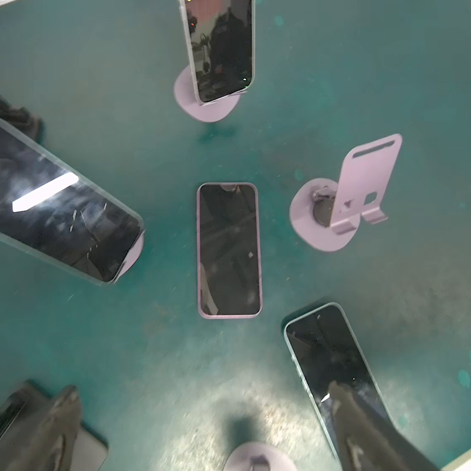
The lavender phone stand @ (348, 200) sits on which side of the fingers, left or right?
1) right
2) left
1
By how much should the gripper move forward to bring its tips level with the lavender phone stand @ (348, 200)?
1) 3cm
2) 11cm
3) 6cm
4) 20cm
4
